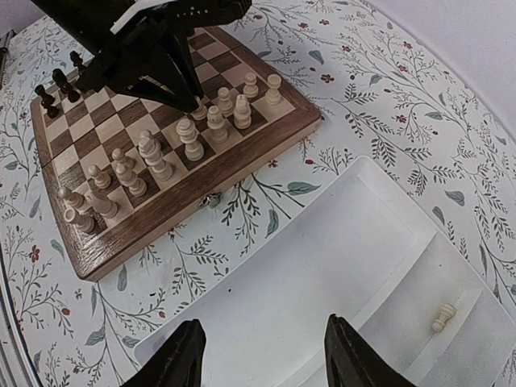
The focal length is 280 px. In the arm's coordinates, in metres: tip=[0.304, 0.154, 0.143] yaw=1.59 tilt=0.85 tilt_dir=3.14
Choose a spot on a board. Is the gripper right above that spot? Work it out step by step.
Board: pixel (105, 121)
Where the gripper would land: (258, 316)
Offset right in the picture ≈ -0.168 m
Offset up in the picture ≈ 0.192 m
Picture right, in the arm's axes = (cos(yaw), sin(yaw)) = (cos(1.59), sin(1.59)) = (-0.019, 1.000)
Picture up, in the arm's axes = (-sin(yaw), cos(yaw)) = (-1.000, -0.019)
Move = offset right × picture right + offset up × picture up = -0.168 × (-0.019, 1.000) + 0.192 × (-1.000, -0.019) = (-0.189, -0.172) m
New position = tip + move = (0.304, 0.154) + (-0.189, -0.172) = (0.115, -0.018) m
Distance to move = √((-0.189)² + (-0.172)²) = 0.256 m
Lined up (within 0.02 m)? 0.256 ≥ 0.02, so no
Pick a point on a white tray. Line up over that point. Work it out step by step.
White tray: pixel (363, 257)
Where the gripper would land: (258, 316)
Offset right in the picture ≈ 0.098 m
Offset up in the picture ≈ 0.047 m
Picture right, in the arm's axes = (cos(yaw), sin(yaw)) = (cos(1.59), sin(1.59)) = (-0.019, 1.000)
Picture up, in the arm's axes = (-sin(yaw), cos(yaw)) = (-1.000, -0.019)
Move = offset right × picture right + offset up × picture up = 0.098 × (-0.019, 1.000) + 0.047 × (-1.000, -0.019) = (-0.049, 0.097) m
New position = tip + move = (0.304, 0.154) + (-0.049, 0.097) = (0.255, 0.251) m
Distance to move = √((-0.049)² + 0.097²) = 0.109 m
Lined up to begin with (within 0.02 m)? 0.109 ≥ 0.02, so no
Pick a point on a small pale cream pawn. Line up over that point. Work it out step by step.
Small pale cream pawn: pixel (194, 151)
Where the gripper would land: (258, 316)
Offset right in the picture ≈ -0.054 m
Offset up in the picture ≈ 0.139 m
Picture right, in the arm's axes = (cos(yaw), sin(yaw)) = (cos(1.59), sin(1.59)) = (-0.019, 1.000)
Picture up, in the arm's axes = (-sin(yaw), cos(yaw)) = (-1.000, -0.019)
Move = offset right × picture right + offset up × picture up = -0.054 × (-0.019, 1.000) + 0.139 × (-1.000, -0.019) = (-0.138, -0.057) m
New position = tip + move = (0.304, 0.154) + (-0.138, -0.057) = (0.166, 0.097) m
Distance to move = √((-0.138)² + (-0.057)²) = 0.149 m
Lined up to begin with (within 0.02 m)? 0.149 ≥ 0.02, so no
